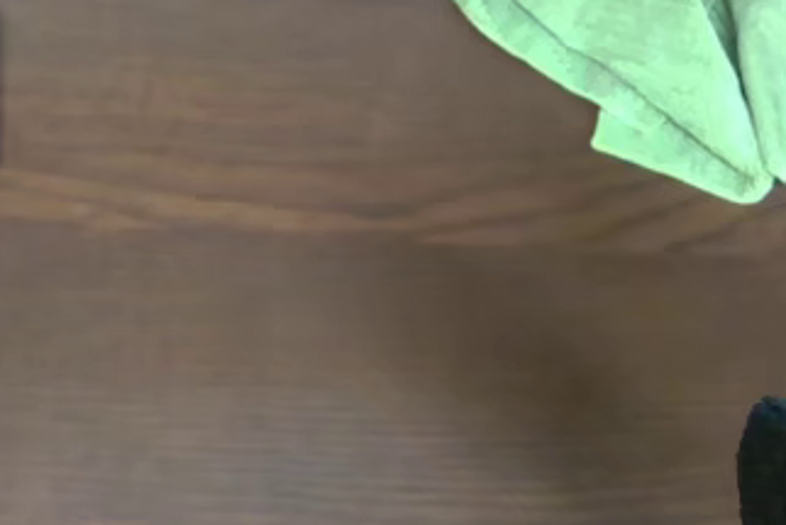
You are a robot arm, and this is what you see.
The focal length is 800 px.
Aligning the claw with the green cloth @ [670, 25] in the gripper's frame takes 7.7 in right and 1.9 in down.
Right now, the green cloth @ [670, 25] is 17.7 in from the gripper tips.
